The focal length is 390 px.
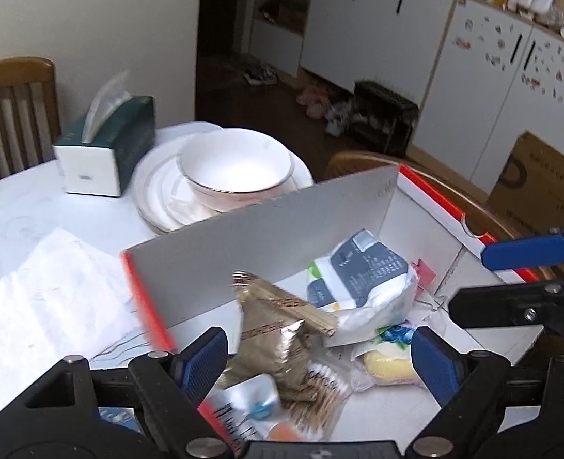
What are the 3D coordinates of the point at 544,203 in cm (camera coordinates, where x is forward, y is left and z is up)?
(142.4, -115.0, 12.5)

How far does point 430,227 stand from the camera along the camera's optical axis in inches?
14.59

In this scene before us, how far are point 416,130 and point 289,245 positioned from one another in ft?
6.193

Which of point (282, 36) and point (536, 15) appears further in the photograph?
point (282, 36)

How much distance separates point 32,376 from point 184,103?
1218 mm

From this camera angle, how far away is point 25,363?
28.3cm

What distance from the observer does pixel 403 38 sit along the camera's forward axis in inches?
72.56

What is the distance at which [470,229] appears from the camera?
0.332 metres

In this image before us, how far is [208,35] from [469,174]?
7.355 feet

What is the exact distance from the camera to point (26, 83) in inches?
32.61

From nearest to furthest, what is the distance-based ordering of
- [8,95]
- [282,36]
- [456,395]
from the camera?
[456,395] → [8,95] → [282,36]

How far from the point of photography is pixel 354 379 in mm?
300

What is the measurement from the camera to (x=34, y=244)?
0.389 meters

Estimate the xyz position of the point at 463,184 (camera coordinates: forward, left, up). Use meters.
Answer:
(1.876, -0.947, 0.245)

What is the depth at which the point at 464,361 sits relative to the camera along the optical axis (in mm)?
95

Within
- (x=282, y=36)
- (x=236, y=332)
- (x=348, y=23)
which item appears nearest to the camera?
(x=236, y=332)

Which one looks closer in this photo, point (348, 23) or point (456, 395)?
point (456, 395)

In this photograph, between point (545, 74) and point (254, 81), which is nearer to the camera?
point (545, 74)

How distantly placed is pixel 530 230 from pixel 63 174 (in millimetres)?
1772

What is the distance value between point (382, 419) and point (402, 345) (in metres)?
0.067

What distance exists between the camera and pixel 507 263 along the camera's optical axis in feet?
0.682

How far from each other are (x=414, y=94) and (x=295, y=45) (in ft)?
3.422

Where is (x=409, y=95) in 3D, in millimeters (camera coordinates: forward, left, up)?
(1958, -687, 740)
